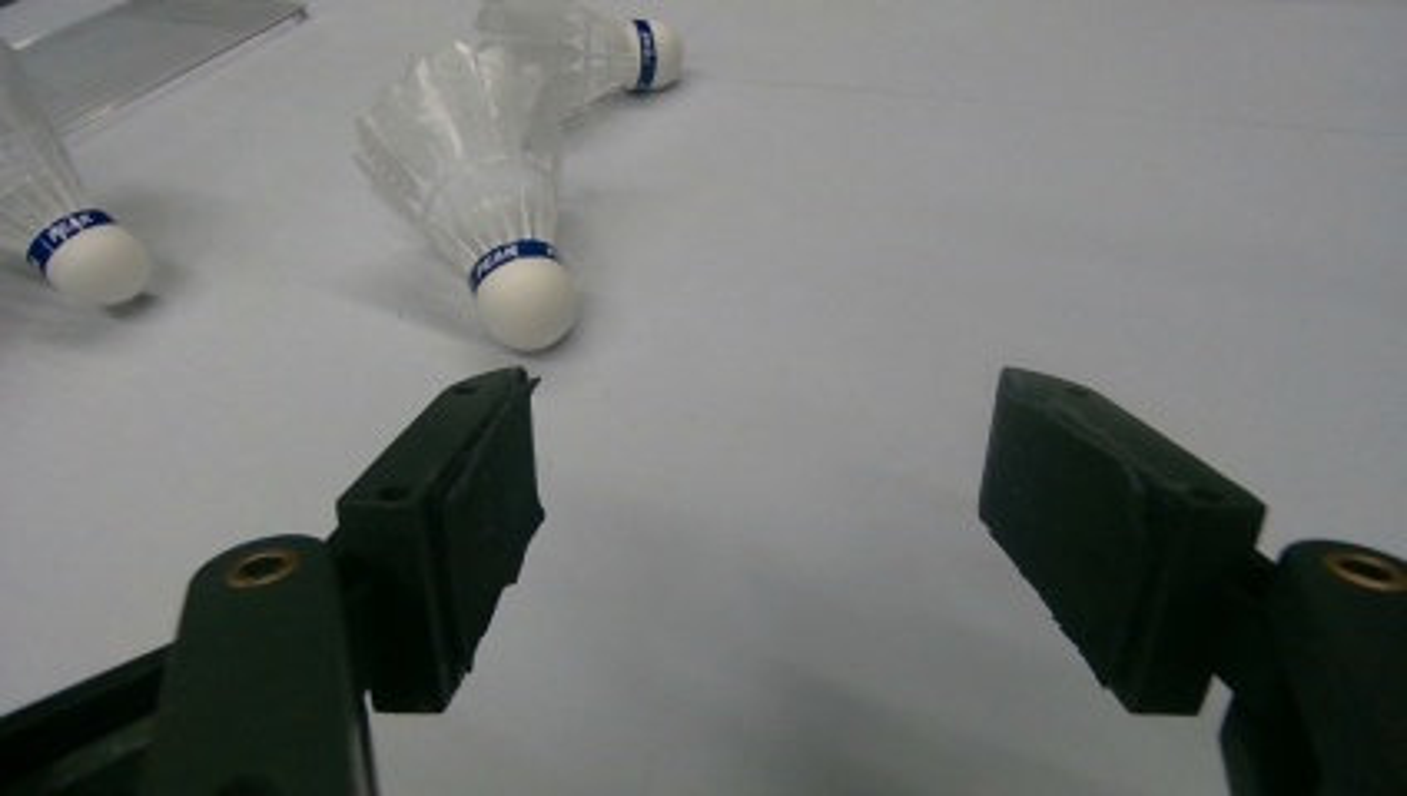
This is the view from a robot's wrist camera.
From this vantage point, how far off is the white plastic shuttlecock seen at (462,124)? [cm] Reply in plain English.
From the lens, the white plastic shuttlecock seen at (462,124) is about 19.1 cm away.

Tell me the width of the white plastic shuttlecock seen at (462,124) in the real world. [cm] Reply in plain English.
To grasp the white plastic shuttlecock seen at (462,124), the gripper must open about 4.6 cm.

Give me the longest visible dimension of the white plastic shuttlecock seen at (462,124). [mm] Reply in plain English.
Measured along its longest side, the white plastic shuttlecock seen at (462,124) is about 69 mm.

